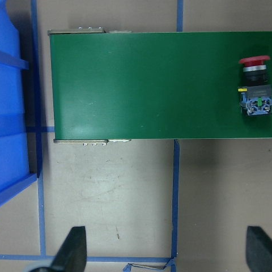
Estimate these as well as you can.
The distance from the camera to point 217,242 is 47.0 cm.
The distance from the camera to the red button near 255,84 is 35.2 cm.
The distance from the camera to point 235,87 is 37.1 cm.
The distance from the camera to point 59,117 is 39.0 cm.
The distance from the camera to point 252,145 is 44.6 cm.
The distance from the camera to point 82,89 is 38.3 cm.
